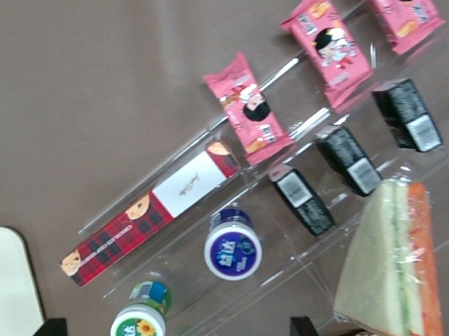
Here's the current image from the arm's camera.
Input: the small black box near column 403, row 109, width
(Unit: inches)
Output: 1.5 inches, roughly.
Input: Who's farther from the camera here, the small black box near column 403, row 109 or the sandwich near column 388, row 283?
Output: That's the small black box.
Input: The small black box near column 403, row 109 — how long is it, in inches?
Output: It measures roughly 3.0 inches.
